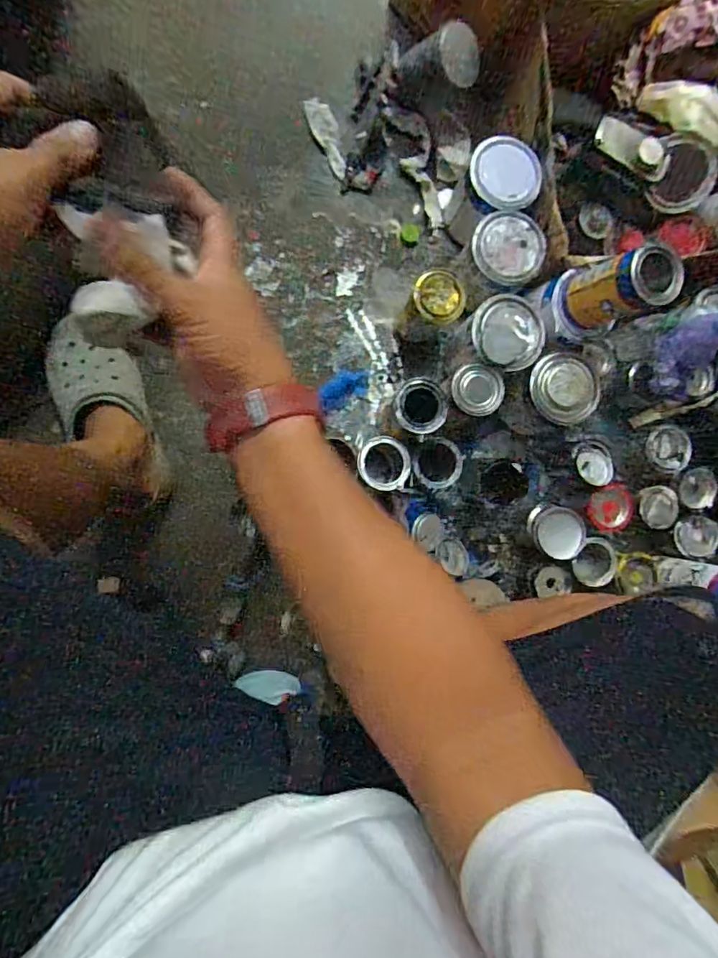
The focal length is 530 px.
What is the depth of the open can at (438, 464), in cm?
82.7
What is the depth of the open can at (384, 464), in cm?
80.6
